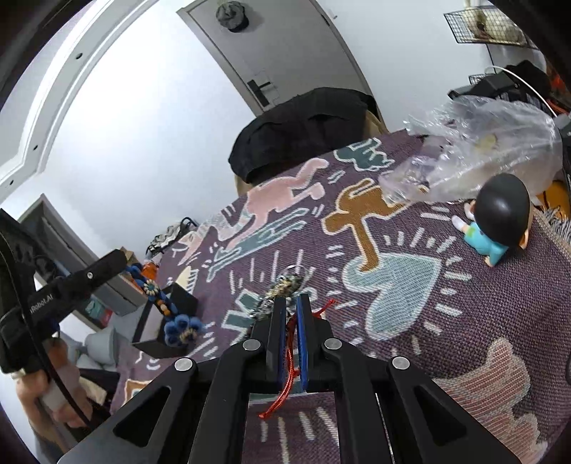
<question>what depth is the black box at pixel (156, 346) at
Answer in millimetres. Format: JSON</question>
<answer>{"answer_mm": 278}</answer>
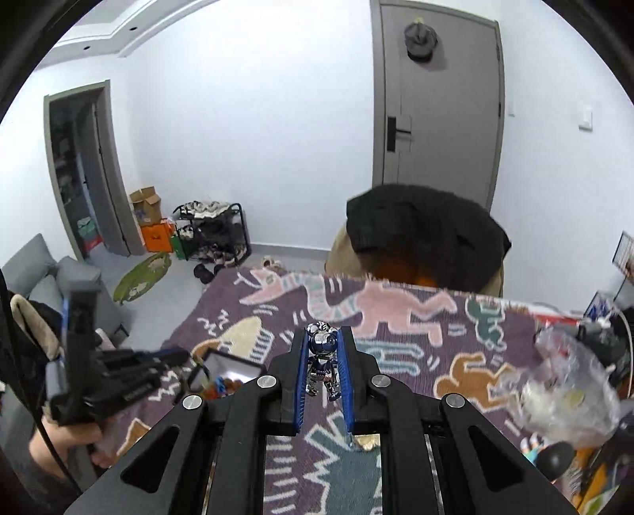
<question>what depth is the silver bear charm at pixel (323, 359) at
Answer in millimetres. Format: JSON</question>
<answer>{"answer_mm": 118}</answer>
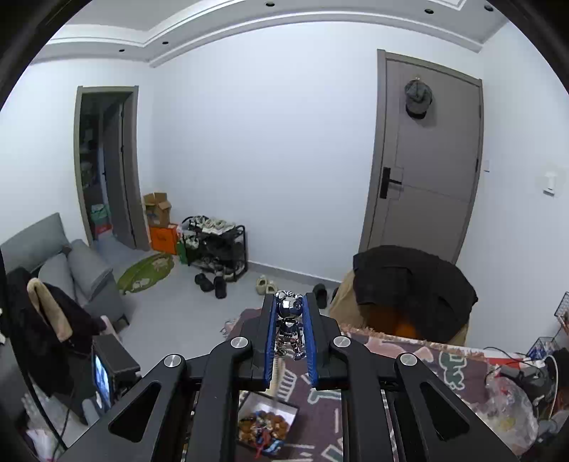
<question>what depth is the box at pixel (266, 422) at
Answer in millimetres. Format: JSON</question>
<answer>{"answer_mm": 314}</answer>
